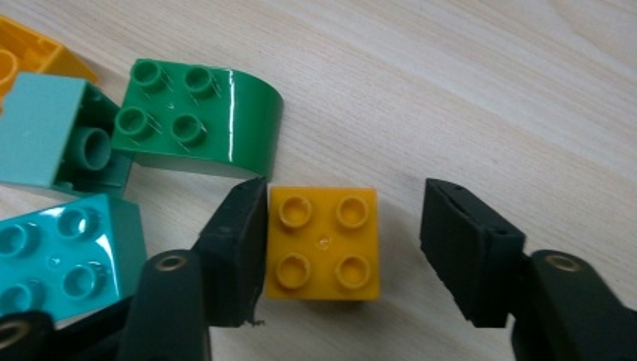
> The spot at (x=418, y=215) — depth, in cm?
Around 11.6 cm.
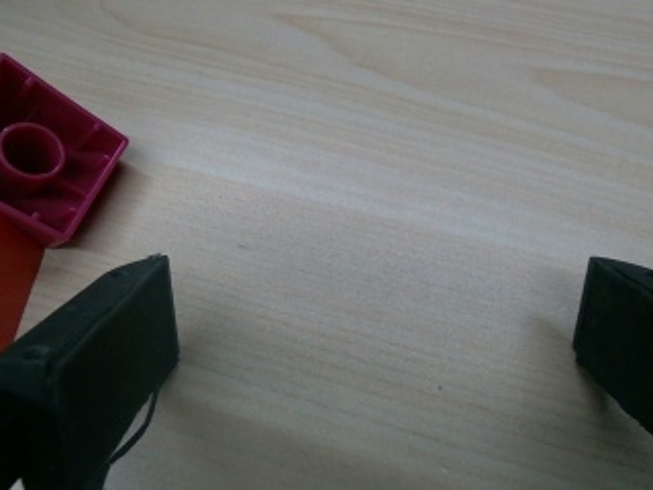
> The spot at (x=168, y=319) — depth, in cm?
Around 8.0 cm.
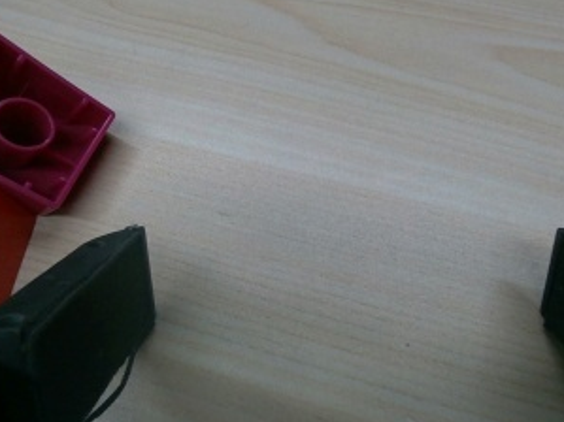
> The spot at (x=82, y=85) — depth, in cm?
Around 13.8 cm.
